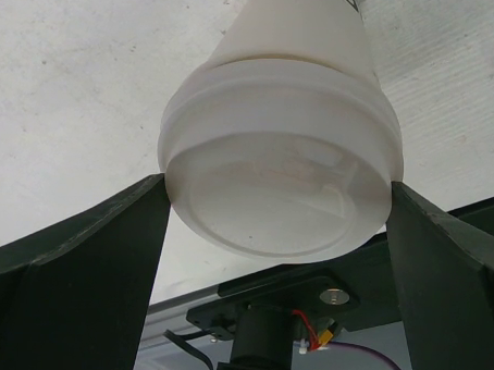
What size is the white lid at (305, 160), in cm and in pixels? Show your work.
True size ≈ 8.1 cm
Edge pixels: (159, 160), (402, 160)
Apparent size = 402 - 159 = 243 px
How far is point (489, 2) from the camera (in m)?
0.229
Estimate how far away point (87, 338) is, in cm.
9.1
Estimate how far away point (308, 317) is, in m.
0.465
